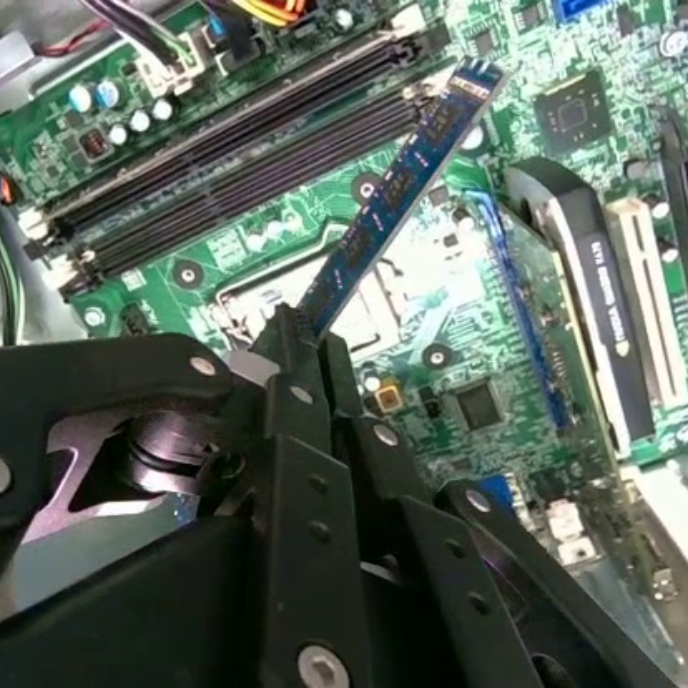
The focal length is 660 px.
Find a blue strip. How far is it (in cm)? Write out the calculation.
Pixel: (474, 83)
Opposite edges: (311, 321), (488, 64)
Size in pixels = √((488 - 311)² + (321 - 64)²) = 312 px
True size ≈ 7.0 cm
Distance = focal length × true size / size in pixels = 660 × 7.0 / 312 = 14.8 cm
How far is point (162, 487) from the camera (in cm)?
11.5
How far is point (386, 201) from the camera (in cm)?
16.0
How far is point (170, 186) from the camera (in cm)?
23.6
